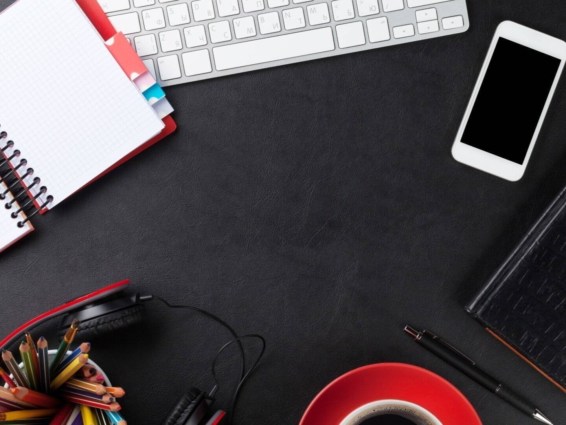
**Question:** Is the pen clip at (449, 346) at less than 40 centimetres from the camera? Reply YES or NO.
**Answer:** NO

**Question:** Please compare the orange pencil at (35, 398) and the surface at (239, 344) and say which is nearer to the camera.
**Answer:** The orange pencil at (35, 398)

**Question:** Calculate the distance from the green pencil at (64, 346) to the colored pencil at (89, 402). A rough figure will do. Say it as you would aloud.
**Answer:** Four centimetres

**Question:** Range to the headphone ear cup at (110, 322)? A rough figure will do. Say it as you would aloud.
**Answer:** Fifty-one centimetres

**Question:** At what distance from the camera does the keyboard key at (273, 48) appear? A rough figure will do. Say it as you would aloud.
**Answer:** Fifty-five centimetres

